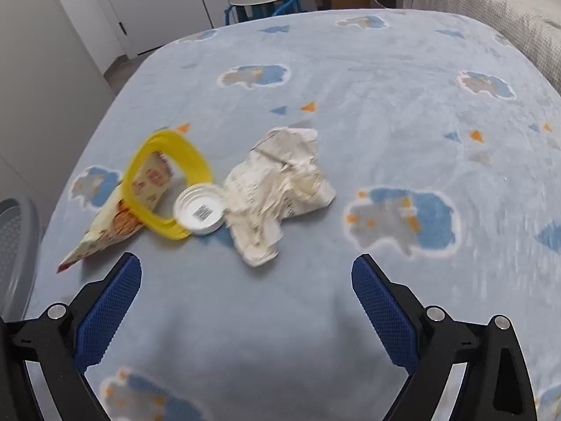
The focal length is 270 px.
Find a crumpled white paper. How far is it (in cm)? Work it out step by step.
Location: (280, 190)
Edges: (231, 234), (317, 150)
Apparent size = √((317 - 231)² + (234 - 150)²) = 120 px
True size ≈ 7.7 cm
Depth = focal length · true size / apparent size = 270 · 7.7 / 120 = 17.3 cm
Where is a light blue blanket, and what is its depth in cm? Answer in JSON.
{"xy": [335, 70], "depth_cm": 28.5}
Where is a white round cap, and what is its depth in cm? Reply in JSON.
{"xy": [199, 214], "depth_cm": 20.5}
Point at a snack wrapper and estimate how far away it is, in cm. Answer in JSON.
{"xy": [110, 230], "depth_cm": 18.6}
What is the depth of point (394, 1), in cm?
86.6
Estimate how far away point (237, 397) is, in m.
0.123
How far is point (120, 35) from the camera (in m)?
1.633
